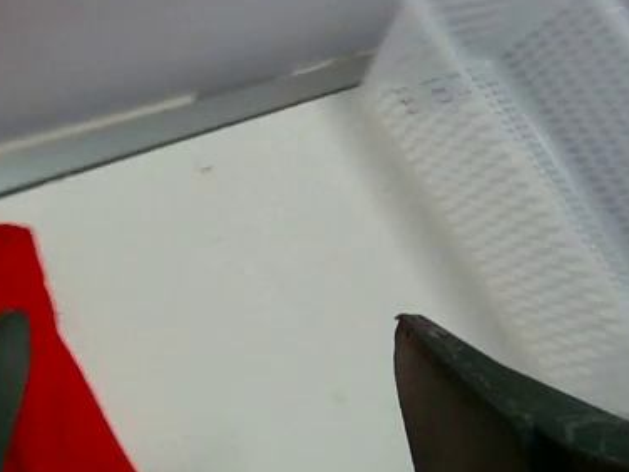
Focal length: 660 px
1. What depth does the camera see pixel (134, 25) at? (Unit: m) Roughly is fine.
0.31 metres, roughly.
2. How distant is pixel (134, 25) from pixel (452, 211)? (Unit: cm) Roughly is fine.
It comes to 26 centimetres.
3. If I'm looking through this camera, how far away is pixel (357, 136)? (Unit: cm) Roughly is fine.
Its depth is about 50 centimetres.
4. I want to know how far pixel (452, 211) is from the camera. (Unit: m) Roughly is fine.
I'd estimate 0.48 metres.
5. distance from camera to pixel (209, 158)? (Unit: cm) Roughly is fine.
Around 41 centimetres.
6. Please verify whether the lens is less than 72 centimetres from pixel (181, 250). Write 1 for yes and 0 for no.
1
